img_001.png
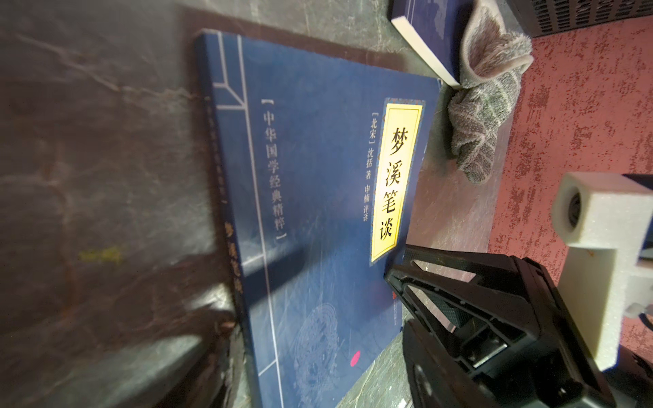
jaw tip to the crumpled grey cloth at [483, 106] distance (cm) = 22.9
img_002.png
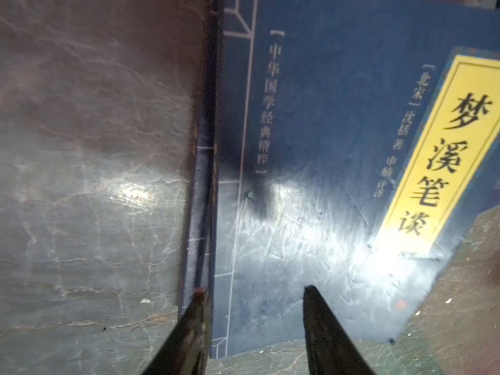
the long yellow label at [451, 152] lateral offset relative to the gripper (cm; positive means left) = -8.7
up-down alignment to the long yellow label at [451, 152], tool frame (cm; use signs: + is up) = +4.7
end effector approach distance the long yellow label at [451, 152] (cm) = 3.3
